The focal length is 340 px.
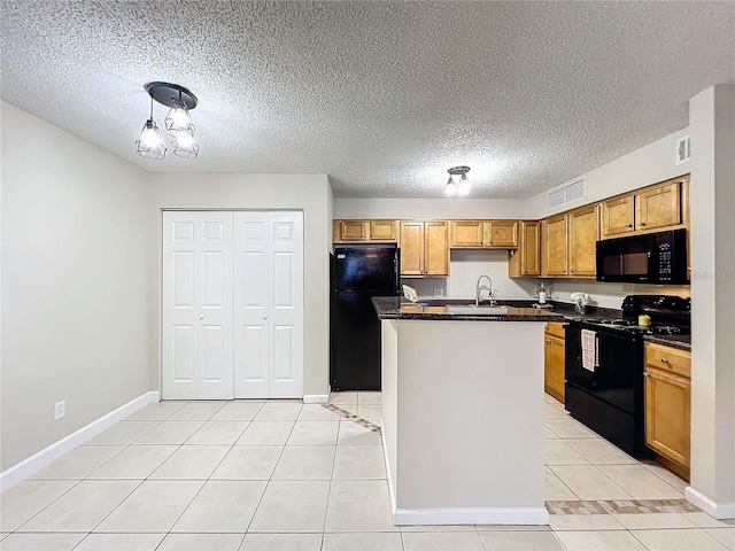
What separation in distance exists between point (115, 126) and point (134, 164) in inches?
38.2

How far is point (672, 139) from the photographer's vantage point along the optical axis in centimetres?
257

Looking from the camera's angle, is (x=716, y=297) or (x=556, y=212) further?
(x=556, y=212)

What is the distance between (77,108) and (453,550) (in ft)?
11.1

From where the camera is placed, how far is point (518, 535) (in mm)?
1751

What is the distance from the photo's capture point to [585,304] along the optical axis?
3.86 meters

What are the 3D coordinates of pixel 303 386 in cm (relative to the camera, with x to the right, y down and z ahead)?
(-68, 117, 364)

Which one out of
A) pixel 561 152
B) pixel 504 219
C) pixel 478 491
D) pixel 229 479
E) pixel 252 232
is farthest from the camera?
pixel 504 219

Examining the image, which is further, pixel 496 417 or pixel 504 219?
pixel 504 219

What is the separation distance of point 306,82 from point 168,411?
325 centimetres

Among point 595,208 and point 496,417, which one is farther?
point 595,208

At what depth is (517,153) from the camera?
2988mm

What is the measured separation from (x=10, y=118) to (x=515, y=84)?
10.1 ft

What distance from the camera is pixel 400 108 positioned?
2.19 metres

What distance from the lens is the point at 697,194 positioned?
2.00 metres

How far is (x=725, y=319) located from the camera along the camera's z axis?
6.21 feet

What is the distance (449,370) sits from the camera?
1.86 metres

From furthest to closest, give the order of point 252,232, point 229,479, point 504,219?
point 504,219, point 252,232, point 229,479

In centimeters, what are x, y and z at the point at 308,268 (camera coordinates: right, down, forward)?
(-63, -8, 366)

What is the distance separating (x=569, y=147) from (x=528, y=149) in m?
0.32

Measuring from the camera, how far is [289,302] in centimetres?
370

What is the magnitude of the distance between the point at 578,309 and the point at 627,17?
3108mm

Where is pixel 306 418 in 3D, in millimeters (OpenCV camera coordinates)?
(-577, 1343, 3225)
